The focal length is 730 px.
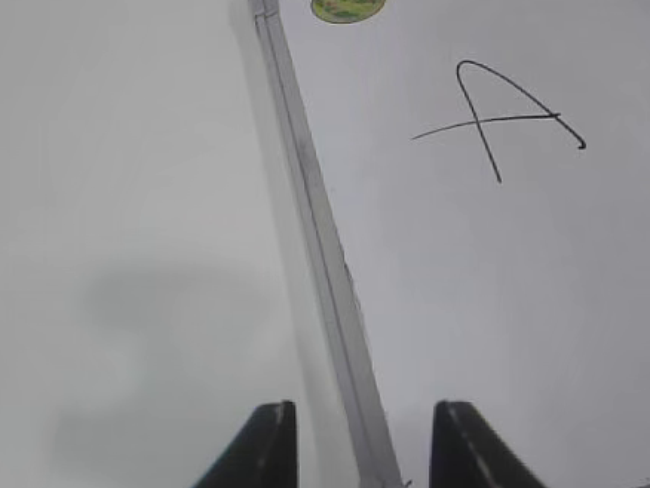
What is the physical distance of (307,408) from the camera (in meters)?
0.353

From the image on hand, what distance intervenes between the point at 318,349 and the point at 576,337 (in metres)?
0.128

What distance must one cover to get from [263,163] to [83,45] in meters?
0.208

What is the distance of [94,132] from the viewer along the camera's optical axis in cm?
50.6

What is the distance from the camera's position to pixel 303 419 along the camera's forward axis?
35.0 cm

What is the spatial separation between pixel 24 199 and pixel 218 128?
0.130m

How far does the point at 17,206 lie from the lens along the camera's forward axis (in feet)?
1.541

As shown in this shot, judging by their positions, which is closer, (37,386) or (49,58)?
(37,386)

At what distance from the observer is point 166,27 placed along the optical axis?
57.5 centimetres

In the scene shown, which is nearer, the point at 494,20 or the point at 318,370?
the point at 318,370

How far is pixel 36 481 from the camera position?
0.349 meters

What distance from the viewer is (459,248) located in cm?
39.6

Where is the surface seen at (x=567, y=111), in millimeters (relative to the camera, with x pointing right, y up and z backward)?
(151, 82, -452)

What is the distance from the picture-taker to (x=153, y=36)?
56.9 cm

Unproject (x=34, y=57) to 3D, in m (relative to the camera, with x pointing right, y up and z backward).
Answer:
(-0.221, 0.142, -0.572)

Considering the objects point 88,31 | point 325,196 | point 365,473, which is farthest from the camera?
point 88,31

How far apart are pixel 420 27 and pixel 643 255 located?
0.240m

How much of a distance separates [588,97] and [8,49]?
1.420ft

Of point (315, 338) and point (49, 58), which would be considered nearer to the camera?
point (315, 338)

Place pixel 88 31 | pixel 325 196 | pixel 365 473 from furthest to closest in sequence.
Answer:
pixel 88 31 > pixel 325 196 > pixel 365 473

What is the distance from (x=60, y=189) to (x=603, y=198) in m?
0.332

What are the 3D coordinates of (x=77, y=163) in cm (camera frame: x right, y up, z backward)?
(-16.2, 5.2, -48.8)

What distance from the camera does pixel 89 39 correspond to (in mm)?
577
